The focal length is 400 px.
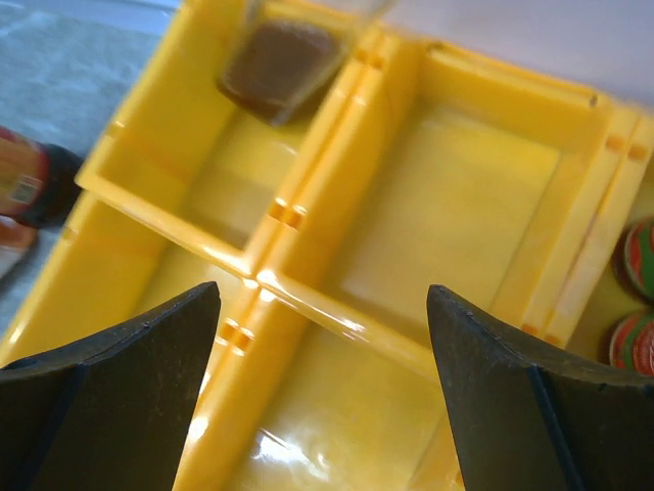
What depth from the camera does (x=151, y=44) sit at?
12.98 inches

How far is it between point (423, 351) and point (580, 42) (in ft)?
0.591

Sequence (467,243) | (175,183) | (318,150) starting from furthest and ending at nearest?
(175,183), (467,243), (318,150)

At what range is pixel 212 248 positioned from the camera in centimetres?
19.8

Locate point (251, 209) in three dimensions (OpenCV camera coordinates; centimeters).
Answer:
(-5.8, -2.4, 28.0)

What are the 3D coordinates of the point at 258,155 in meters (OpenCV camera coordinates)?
(-0.055, -0.062, 0.286)

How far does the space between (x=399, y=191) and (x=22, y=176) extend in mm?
248

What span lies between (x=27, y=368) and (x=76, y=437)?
0.049 feet

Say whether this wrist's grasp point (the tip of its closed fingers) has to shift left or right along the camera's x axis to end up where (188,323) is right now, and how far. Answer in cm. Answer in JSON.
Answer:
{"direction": "left", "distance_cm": 3.8}

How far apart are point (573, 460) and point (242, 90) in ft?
0.812

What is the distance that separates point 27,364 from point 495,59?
0.244 m

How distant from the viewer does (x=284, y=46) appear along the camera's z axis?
0.248m

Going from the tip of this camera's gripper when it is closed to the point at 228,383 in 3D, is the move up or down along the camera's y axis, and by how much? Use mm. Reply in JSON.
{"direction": "down", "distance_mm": 48}

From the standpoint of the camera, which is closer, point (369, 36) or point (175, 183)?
point (369, 36)

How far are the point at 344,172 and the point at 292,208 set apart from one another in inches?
1.36

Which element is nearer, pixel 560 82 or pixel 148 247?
pixel 560 82

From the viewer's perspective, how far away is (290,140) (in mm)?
283

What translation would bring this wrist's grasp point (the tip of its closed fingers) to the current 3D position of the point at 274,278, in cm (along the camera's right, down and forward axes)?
(-2.3, -0.2, 4.0)

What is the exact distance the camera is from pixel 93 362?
7.6 centimetres

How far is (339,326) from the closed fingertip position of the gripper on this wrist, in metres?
0.043

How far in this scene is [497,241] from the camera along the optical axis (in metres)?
0.243

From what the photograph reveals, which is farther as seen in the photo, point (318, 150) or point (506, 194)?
point (506, 194)

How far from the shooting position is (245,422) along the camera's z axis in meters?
0.243

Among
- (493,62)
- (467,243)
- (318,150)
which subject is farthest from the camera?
(467,243)

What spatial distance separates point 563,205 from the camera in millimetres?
188

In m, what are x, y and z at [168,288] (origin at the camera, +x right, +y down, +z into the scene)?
(-0.119, 0.032, 0.285)

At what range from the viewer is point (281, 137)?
0.285 m
